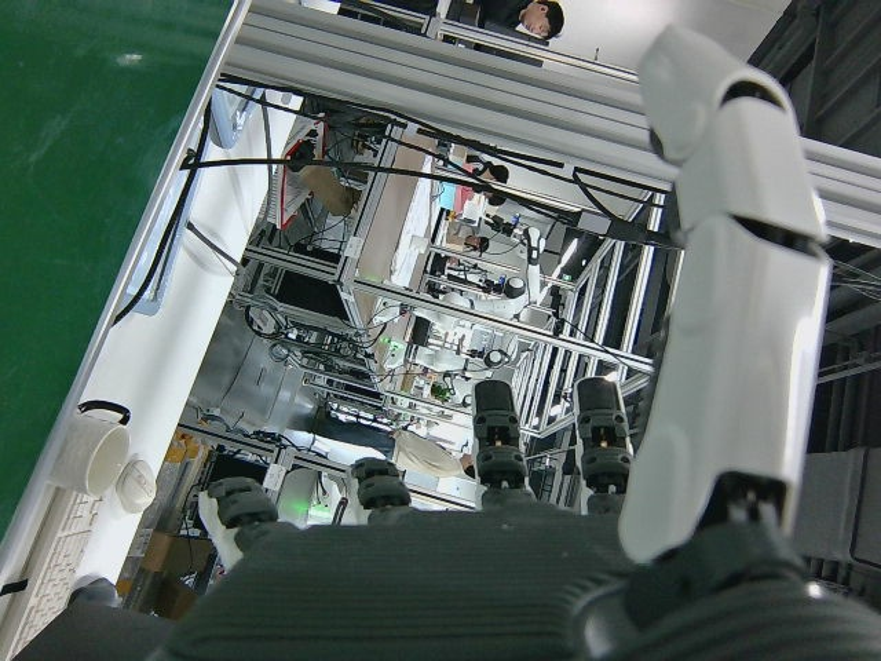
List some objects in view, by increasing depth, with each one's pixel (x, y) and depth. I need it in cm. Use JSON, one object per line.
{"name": "green panel", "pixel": [95, 97], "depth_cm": 25.4}
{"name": "white mug", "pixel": [92, 456], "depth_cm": 71.4}
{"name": "white keyboard", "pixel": [58, 550], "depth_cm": 81.2}
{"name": "white computer mouse", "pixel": [135, 488], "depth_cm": 99.8}

